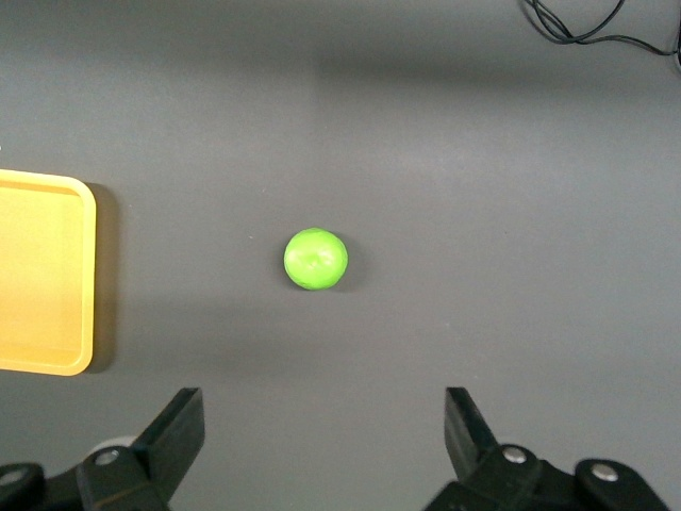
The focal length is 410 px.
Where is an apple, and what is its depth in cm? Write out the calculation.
Position in the image: (314, 260)
Endpoints: (283, 259), (348, 259)
Size in pixels = 348 - 283 = 65 px
Actual size ~ 7.8 cm
Depth = focal length * actual size / size in pixels = 410 * 7.8 / 65 = 49.2 cm
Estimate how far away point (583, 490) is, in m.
0.093
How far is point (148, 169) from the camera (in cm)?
53.7
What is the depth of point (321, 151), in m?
0.531
